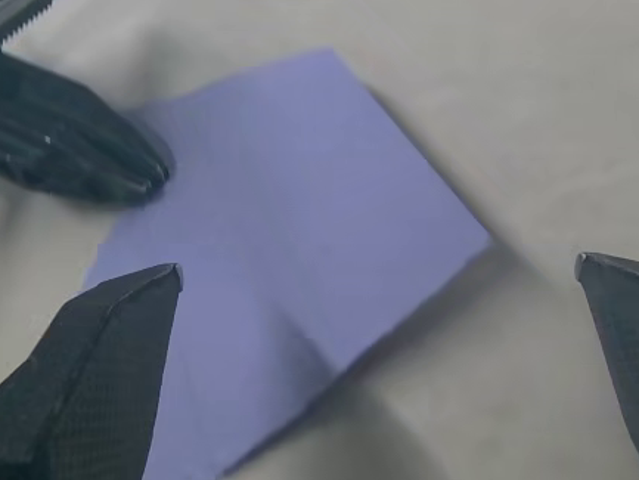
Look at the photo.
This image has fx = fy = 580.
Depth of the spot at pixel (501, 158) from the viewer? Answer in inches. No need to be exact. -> The camera is 6 inches from the spot at pixel (501, 158).
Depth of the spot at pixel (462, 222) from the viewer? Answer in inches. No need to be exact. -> The camera is 5 inches from the spot at pixel (462, 222).
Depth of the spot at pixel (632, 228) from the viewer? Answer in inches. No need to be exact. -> The camera is 5 inches from the spot at pixel (632, 228).
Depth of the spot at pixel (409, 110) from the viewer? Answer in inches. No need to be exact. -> The camera is 6 inches from the spot at pixel (409, 110).
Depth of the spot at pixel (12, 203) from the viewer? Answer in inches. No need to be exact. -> The camera is 8 inches from the spot at pixel (12, 203).
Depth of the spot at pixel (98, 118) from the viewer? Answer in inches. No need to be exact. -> The camera is 7 inches from the spot at pixel (98, 118).
